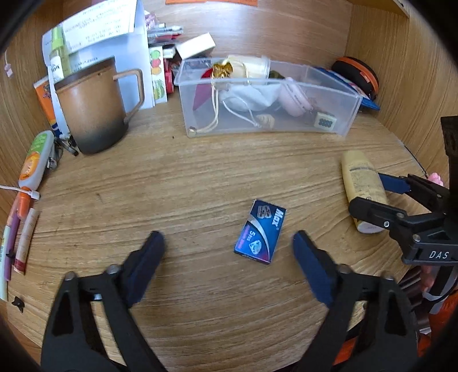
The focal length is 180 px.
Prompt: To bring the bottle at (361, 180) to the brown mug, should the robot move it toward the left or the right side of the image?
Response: left

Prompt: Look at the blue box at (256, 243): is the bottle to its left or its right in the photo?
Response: right

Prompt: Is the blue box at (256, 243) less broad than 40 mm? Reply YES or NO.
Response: YES.

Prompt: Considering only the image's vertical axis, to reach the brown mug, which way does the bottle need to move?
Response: up

